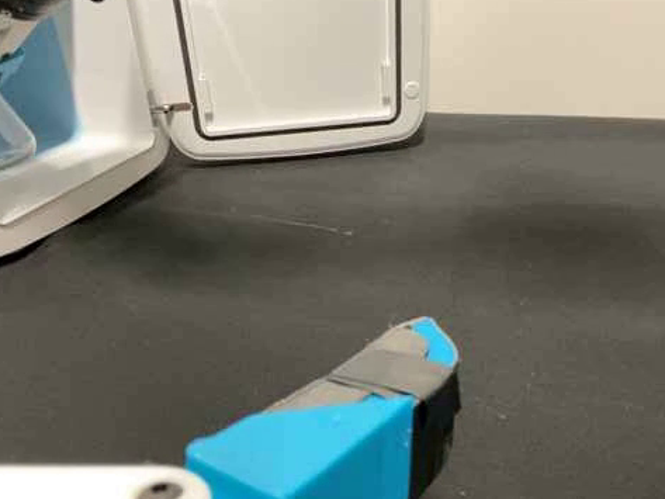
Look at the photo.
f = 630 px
What depth does the camera see point <564, 323> at? Answer in cm. A rough figure will do. 36 centimeters
depth from camera for point <572, 68>
Answer in cm. A rough figure will do. 72 centimeters
Check whether the distance from the camera to point <215, 271> is below 70 centimeters. yes
Estimate depth: point <293, 193>. Answer in cm. A rough figure will do. 57 centimeters
Along the viewing direction, how far away is point <127, 451>? Answer in cm. A rough figure will do. 29 centimeters
What's the distance from my viewpoint to point <104, 139>? Answer in cm. A rough figure will do. 65 centimeters
How far does the camera sit from point <322, 69>? Answer in cm. A rough figure will do. 64 centimeters
Can you estimate how far point <564, 323> is from point <215, 271>? Answer in cm. A rough figure will do. 23 centimeters
